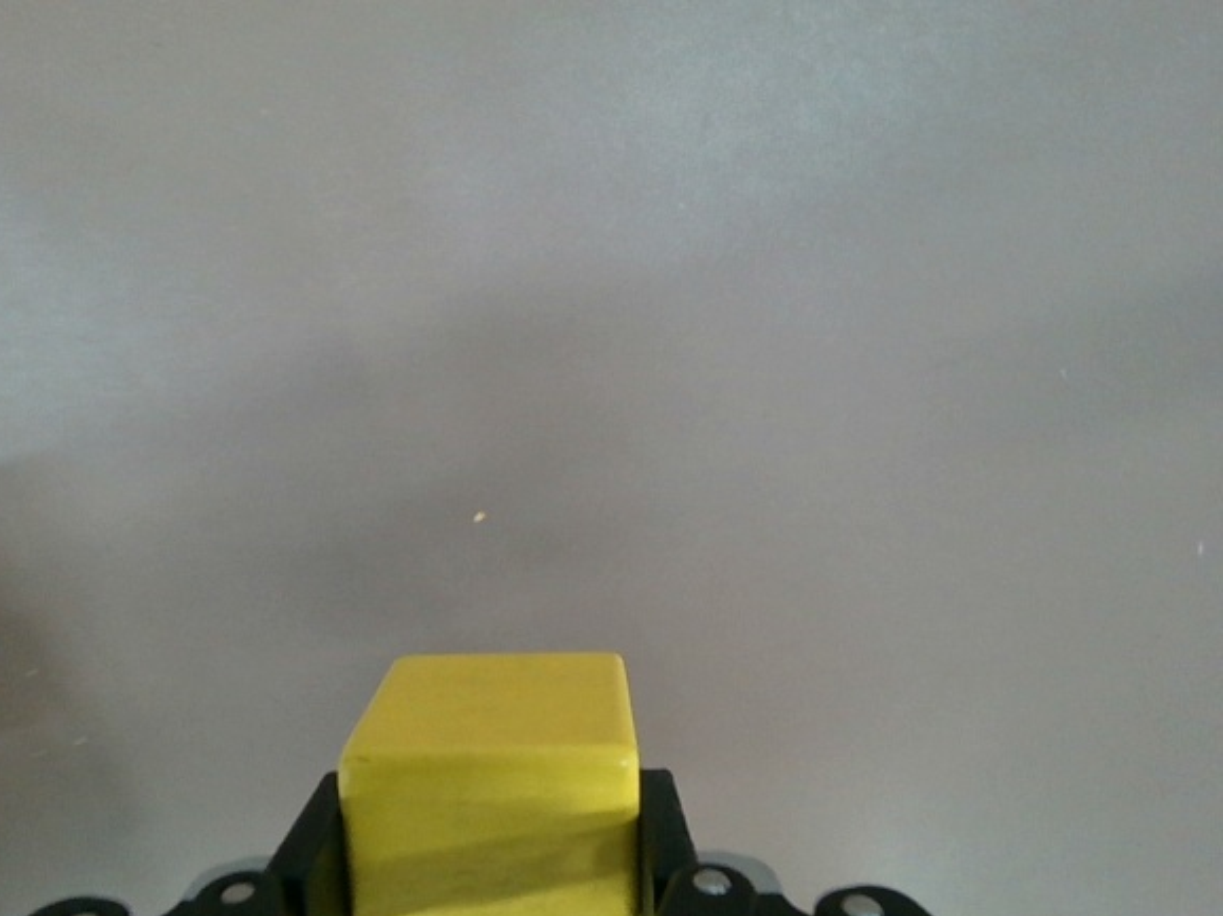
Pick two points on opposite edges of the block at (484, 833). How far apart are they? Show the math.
Physical size ≈ 5.0 cm
Edge pixels: (346, 835), (638, 831)
Apparent size = √((638 − 346)² + (835 − 831)²) = 292 px
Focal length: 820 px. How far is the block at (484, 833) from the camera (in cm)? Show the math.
Distance = focal length × physical size ÷ apparent size = 820 × 5.0 ÷ 292 = 14.0 cm
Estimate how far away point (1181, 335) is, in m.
0.398
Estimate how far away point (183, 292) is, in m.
0.429
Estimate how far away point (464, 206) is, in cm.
40.4
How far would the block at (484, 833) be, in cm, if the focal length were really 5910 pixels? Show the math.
Distance = focal length × physical size ÷ apparent size = 5910 × 5.0 ÷ 292 = 101.2 cm
